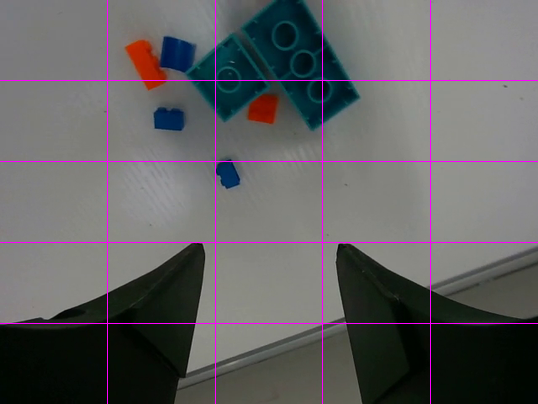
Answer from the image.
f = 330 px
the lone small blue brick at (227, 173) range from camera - 21.1 cm
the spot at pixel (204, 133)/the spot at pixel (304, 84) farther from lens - the spot at pixel (204, 133)
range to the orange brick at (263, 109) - 19.6 cm
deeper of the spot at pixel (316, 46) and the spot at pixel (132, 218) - the spot at pixel (132, 218)
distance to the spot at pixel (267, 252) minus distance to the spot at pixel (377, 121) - 4.4 cm
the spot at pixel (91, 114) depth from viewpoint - 19.5 cm
